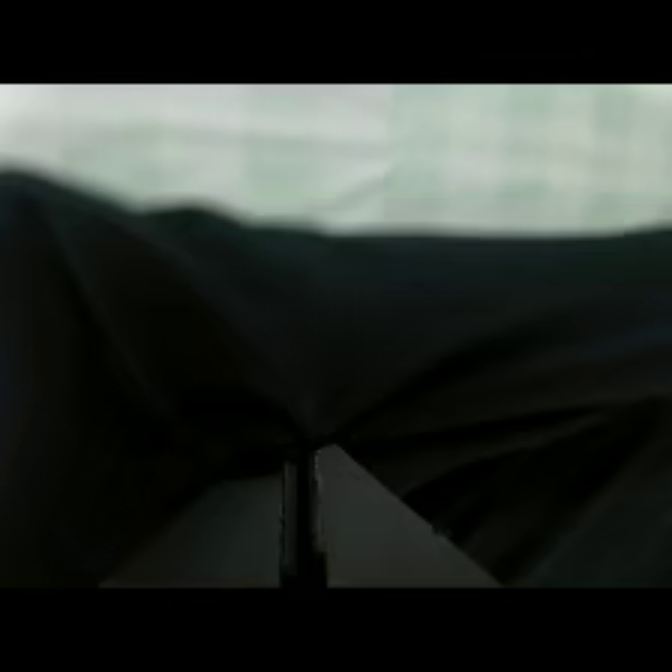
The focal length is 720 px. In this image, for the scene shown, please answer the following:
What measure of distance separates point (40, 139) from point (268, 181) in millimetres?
100

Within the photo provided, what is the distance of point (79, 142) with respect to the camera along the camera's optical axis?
284 mm

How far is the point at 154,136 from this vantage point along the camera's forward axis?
0.300 m

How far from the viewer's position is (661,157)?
1.586 ft

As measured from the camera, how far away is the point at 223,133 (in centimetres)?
31.7

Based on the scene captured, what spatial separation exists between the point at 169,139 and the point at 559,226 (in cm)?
24.7

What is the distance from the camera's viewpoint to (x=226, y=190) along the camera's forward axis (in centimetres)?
32.0

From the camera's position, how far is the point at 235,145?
0.321m

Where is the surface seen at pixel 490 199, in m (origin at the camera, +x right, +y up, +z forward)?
(0.099, 0.083, 0.404)

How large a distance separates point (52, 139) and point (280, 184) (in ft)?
0.337

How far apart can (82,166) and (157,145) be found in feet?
0.109

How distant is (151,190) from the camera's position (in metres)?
0.302

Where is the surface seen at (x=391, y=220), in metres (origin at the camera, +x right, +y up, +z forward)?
(0.040, 0.065, 0.370)

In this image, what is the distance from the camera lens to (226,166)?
0.319m

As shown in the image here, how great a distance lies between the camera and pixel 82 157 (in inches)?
11.23

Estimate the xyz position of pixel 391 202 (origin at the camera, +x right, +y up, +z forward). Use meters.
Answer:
(0.040, 0.075, 0.370)
